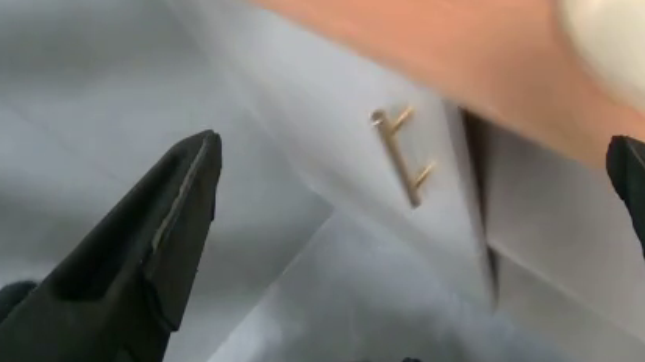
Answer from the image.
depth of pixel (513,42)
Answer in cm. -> 27.1 centimeters from the camera.
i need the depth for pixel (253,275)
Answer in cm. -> That's 107.7 centimeters.
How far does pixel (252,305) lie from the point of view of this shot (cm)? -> Estimated at 112.9 centimeters.
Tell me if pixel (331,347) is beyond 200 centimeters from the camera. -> no
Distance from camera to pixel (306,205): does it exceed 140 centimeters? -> no
